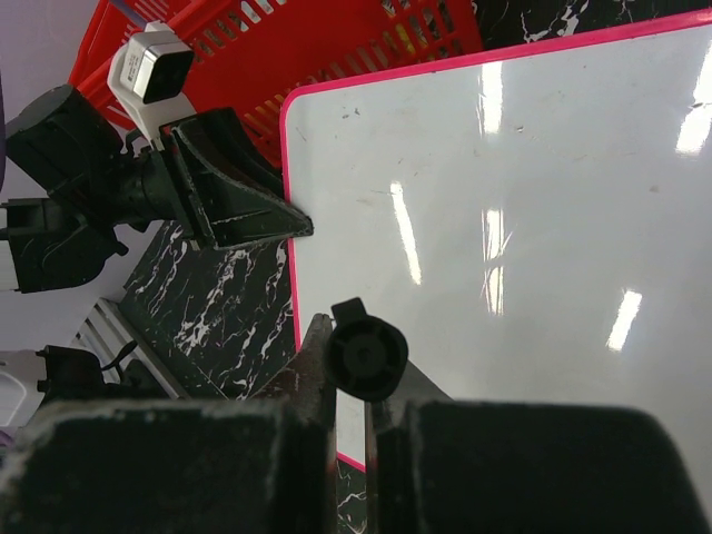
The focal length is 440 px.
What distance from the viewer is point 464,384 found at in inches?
10.53

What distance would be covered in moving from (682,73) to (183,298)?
608mm

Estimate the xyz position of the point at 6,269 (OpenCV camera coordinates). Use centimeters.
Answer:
(-28.2, -0.2, 34.3)

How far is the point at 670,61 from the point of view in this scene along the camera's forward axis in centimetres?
18.1

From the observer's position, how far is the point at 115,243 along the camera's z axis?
377 millimetres

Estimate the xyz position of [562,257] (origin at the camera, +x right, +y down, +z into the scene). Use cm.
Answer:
(10.2, -0.7, 22.0)

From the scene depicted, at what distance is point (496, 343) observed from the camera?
25.0 cm

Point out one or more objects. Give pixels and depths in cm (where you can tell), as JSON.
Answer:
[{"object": "marker", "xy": [368, 355]}, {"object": "red basket", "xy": [334, 50], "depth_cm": 44.0}]

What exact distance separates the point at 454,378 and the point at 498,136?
14.6 centimetres

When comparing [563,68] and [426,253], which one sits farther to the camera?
[426,253]

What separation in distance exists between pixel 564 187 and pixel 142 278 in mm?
683

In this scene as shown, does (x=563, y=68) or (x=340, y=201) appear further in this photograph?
(x=340, y=201)

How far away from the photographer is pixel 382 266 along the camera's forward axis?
295 mm

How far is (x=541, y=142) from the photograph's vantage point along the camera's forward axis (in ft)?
0.721

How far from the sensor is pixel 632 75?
0.626 ft

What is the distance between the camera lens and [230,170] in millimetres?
326

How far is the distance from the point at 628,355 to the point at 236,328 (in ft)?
1.440
